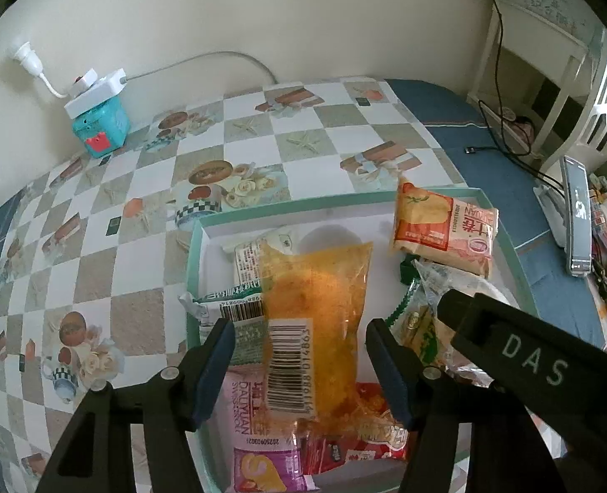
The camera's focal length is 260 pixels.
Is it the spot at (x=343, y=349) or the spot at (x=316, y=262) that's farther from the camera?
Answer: the spot at (x=316, y=262)
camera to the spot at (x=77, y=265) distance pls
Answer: 8.7 inches
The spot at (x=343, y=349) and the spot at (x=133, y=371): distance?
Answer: 7.5 inches
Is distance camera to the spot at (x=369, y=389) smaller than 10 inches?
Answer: yes
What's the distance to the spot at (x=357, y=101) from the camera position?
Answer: 14.1 inches
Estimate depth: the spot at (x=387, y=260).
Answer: 8.7 inches
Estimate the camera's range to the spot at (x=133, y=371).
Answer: 6.7 inches
